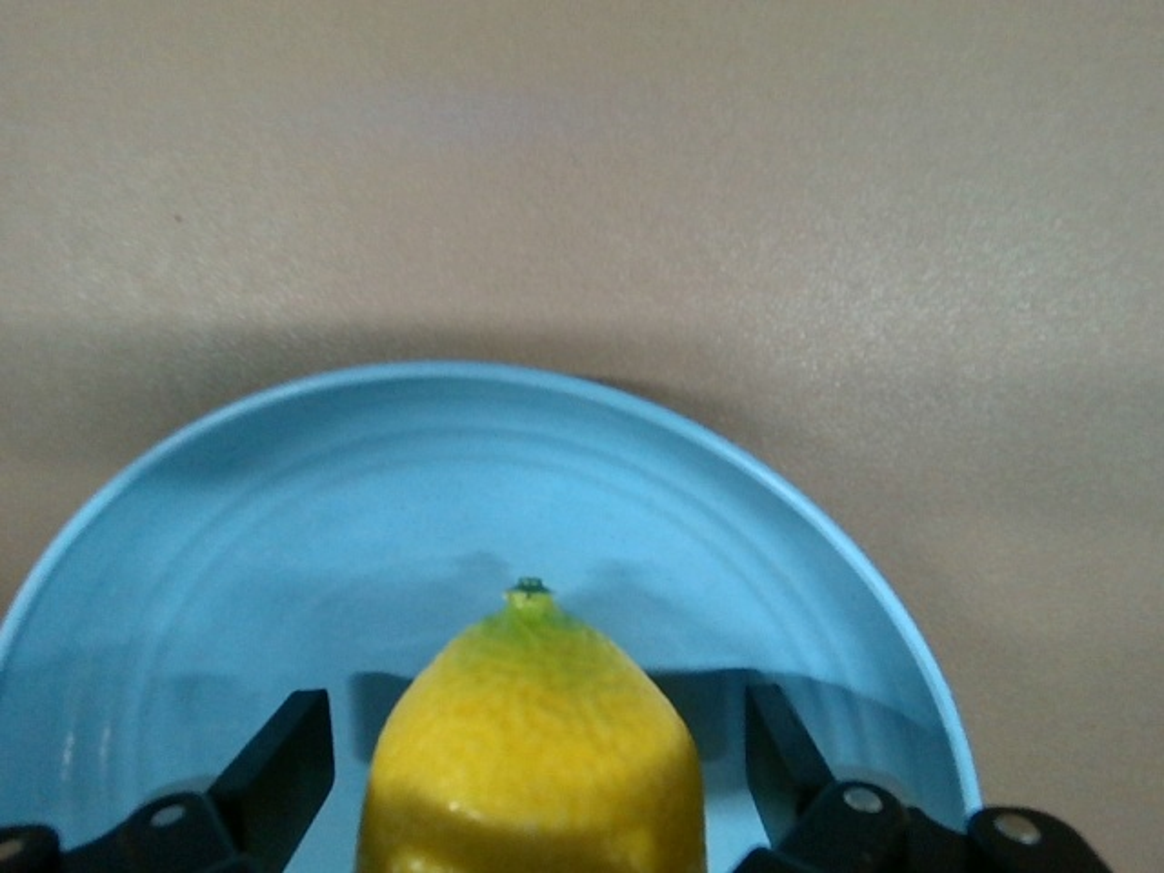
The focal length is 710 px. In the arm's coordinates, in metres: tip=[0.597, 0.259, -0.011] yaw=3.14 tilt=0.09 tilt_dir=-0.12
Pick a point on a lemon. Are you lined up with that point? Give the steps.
Lemon: pixel (531, 755)
Spot straight below the gripper: (540, 695)
Offset right in the image ~ 0.008 m
Offset up in the image ~ 0.019 m (measured parallel to the ground, though from here the point appears below the landing spot)
Image right, in the arm's axes = (cos(yaw), sin(yaw)) = (cos(3.14), sin(3.14)) = (-1.000, 0.002)
Image up, in the arm's axes = (-sin(yaw), cos(yaw)) = (-0.002, -1.000)
Move = offset right * image right + offset up * image up = 0.008 * (-1.000, 0.002) + 0.019 * (-0.002, -1.000) = (-0.008, -0.019) m
New position = tip + move = (0.597, 0.259) + (-0.008, -0.019) = (0.589, 0.240) m
Distance to move = sqrt((-0.008)**2 + (-0.019)**2) = 0.021 m
Lined up (within 0.02 m)? 0.021 >= 0.02, so no
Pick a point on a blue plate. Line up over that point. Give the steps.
Blue plate: pixel (313, 535)
Spot straight below the gripper: (540, 695)
Offset right in the image ~ -0.044 m
Offset up in the image ~ 0.042 m
Image right, in the arm's axes = (cos(yaw), sin(yaw)) = (cos(3.14), sin(3.14)) = (-1.000, 0.002)
Image up, in the arm's axes = (-sin(yaw), cos(yaw)) = (-0.002, -1.000)
Move = offset right * image right + offset up * image up = -0.044 * (-1.000, 0.002) + 0.042 * (-0.002, -1.000) = (0.044, -0.042) m
New position = tip + move = (0.597, 0.259) + (0.044, -0.042) = (0.641, 0.217) m
Distance to move = sqrt(0.044**2 + (-0.042)**2) = 0.061 m
Lined up before the move (within 0.02 m)? 0.061 >= 0.02, so no
